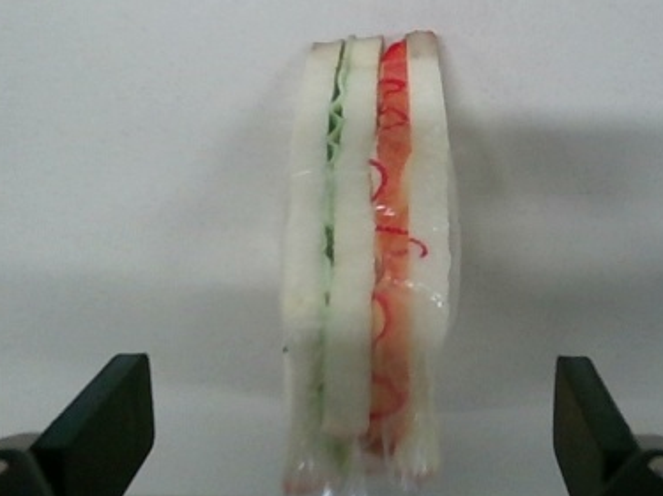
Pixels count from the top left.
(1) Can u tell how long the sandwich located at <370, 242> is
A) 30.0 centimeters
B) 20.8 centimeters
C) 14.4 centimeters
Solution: C) 14.4 centimeters
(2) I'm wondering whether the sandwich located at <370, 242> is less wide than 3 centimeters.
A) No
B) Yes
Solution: A) No
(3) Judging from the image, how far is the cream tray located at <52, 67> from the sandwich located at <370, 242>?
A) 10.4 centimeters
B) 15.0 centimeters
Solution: B) 15.0 centimeters
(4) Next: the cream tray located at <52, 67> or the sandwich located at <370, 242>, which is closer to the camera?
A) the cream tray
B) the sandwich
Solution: B) the sandwich
